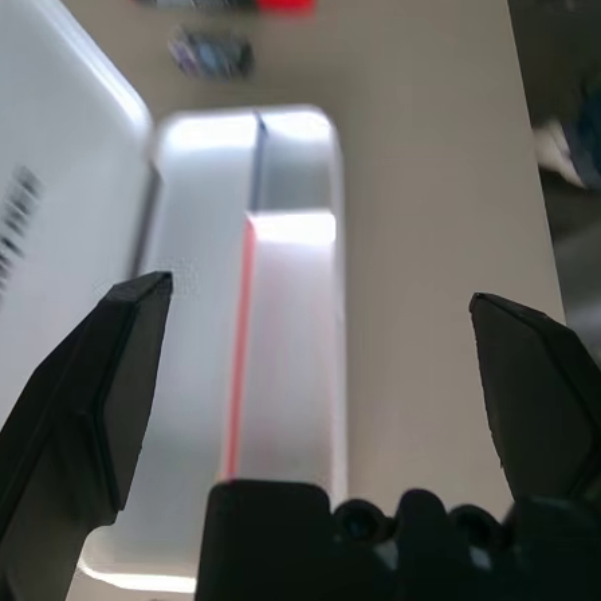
Estimate how far from the lens the tiny black-and-silver cylinder at 211,52 is. Answer: Approx. 29 cm.
Need to know how long the tiny black-and-silver cylinder at 211,52 is before moving on. Answer: Approx. 5 cm.
How about the tiny black-and-silver cylinder at 211,52, does it exceed 1.1 cm across? (Y/N) Answer: Y.
